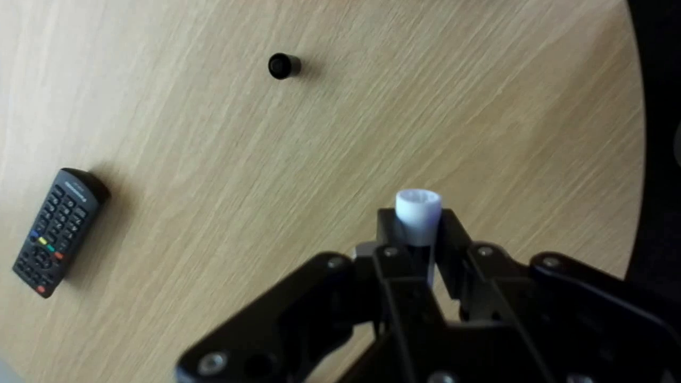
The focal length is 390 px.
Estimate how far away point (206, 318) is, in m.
0.406
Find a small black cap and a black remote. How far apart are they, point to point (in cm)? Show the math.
Small black cap: at (284, 65), depth ≈ 27.2 cm
Black remote: at (60, 229), depth ≈ 38.0 cm
Gap in the image plane ≈ 26.5 cm
Depth gap = 38.0 - 27.2 = 10.8 cm
Straight-line distance = √(gap in the image plane² + depth gap²) = √(26.5² + 10.8²) = 28.6 cm
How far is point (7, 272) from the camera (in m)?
0.465
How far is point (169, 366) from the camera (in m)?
0.446
